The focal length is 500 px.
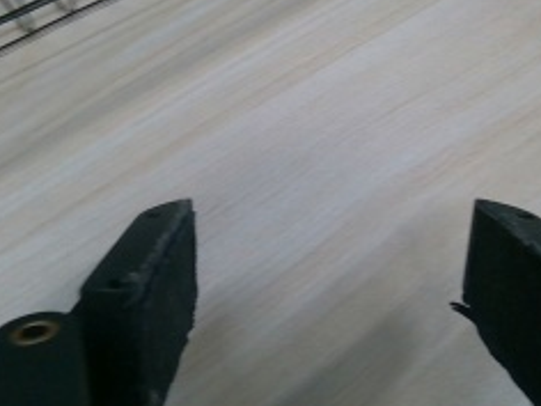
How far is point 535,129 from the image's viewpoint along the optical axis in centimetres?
14.7

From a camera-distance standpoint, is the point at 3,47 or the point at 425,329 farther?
the point at 3,47

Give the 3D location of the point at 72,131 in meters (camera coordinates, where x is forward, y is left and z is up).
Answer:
(0.144, 0.056, 0.020)

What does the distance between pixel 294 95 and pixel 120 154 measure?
0.176 ft

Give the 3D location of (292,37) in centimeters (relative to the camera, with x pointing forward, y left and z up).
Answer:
(16.0, -0.7, 5.3)

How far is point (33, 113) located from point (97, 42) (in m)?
0.031

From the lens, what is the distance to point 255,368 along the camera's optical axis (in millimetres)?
117

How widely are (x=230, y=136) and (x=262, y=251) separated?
36 mm

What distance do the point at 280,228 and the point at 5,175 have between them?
0.076 meters

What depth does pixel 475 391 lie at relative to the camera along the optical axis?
0.115 meters

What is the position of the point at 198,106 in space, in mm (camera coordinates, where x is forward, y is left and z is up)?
(148, 21, 28)

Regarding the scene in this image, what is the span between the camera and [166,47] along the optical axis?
15.7cm

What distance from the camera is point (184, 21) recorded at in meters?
0.162

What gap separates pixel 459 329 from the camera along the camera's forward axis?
0.122m

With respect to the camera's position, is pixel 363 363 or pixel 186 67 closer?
pixel 363 363

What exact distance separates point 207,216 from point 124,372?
67mm

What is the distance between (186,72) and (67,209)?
2.13 inches

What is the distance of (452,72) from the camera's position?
0.511ft

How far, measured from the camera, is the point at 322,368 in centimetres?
11.7

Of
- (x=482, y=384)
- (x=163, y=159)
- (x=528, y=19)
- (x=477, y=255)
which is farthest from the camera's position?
(x=528, y=19)

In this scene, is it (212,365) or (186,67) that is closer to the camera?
(212,365)

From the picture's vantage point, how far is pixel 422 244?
13.1 centimetres

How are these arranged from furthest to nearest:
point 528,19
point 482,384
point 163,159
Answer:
point 528,19 > point 163,159 > point 482,384
